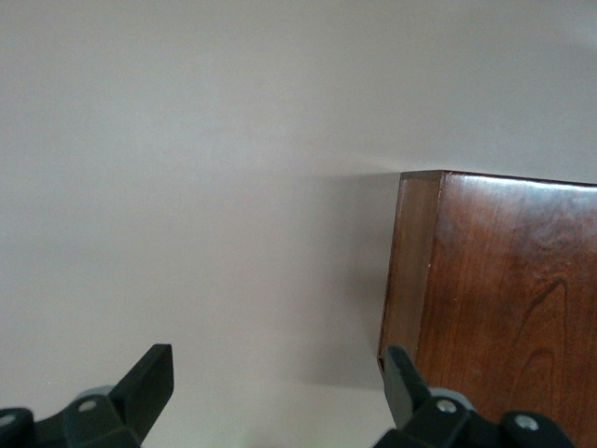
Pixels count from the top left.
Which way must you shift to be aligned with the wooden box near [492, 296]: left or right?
Right.

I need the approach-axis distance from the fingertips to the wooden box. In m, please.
Roughly 0.266 m.

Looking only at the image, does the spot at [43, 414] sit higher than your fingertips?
No.

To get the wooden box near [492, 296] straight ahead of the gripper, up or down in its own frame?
Down.

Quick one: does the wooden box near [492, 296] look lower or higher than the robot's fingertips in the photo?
Higher.

